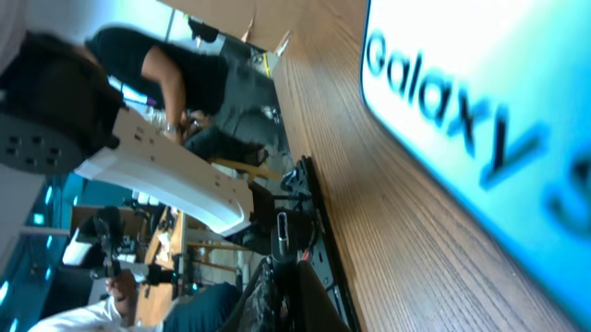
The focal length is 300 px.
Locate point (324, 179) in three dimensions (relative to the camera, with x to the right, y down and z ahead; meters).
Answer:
(0.056, 0.026, 0.525)

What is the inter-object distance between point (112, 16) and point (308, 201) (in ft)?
11.150

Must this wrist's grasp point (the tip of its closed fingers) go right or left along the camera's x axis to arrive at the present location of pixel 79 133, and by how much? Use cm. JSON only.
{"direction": "left", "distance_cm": 21.0}

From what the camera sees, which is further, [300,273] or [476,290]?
[476,290]

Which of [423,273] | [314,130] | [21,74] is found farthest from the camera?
[314,130]

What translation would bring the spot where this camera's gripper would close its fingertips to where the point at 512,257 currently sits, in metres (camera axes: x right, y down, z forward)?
(0.192, 0.046, 0.163)

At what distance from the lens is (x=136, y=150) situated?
0.335 metres

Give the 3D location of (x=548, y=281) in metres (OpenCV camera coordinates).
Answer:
(0.202, 0.092, 0.234)

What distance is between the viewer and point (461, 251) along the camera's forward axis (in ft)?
0.975

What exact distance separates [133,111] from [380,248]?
0.346 metres

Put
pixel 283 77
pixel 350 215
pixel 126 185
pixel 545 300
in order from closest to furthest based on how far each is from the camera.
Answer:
pixel 545 300, pixel 126 185, pixel 350 215, pixel 283 77

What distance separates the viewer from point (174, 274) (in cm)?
131.0

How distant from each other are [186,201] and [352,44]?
0.387 metres

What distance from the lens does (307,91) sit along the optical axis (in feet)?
2.112

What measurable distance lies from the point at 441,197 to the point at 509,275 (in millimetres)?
95

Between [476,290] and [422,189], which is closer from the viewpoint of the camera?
[476,290]

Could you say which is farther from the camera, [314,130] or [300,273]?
[314,130]

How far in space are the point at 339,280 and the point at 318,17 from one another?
55.4 cm

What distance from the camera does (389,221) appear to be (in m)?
0.382

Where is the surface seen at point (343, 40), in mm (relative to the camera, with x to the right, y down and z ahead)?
(94, -233, 559)

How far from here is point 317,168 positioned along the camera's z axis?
55.2 centimetres

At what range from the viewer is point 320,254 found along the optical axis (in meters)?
0.448

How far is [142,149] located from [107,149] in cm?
3.5

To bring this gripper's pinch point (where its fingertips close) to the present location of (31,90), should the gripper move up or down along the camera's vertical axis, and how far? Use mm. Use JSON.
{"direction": "up", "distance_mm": 102}

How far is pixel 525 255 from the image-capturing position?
9.84 inches

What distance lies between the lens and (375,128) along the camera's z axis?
0.438 m

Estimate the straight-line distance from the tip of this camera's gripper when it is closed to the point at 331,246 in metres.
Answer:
0.391
